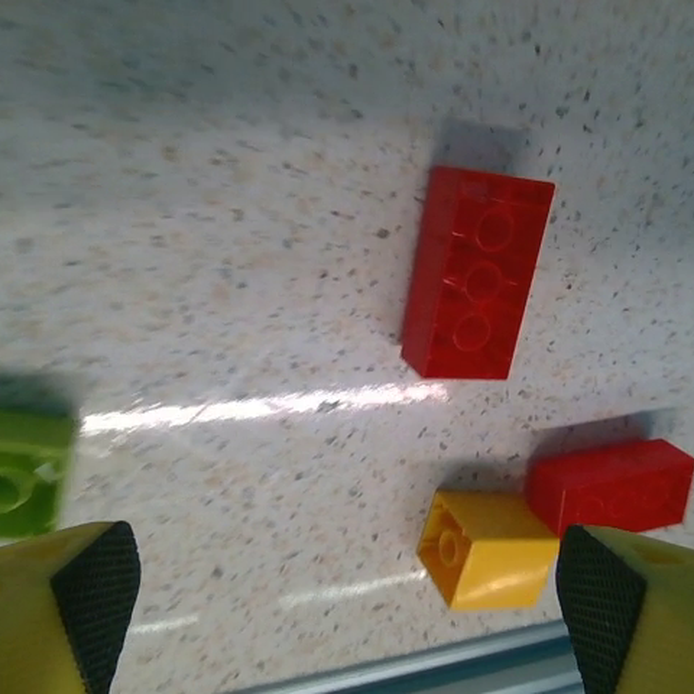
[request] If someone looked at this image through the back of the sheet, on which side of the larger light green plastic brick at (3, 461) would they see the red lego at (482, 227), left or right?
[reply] left
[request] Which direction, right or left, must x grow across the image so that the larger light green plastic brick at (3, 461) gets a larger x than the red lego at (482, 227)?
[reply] left
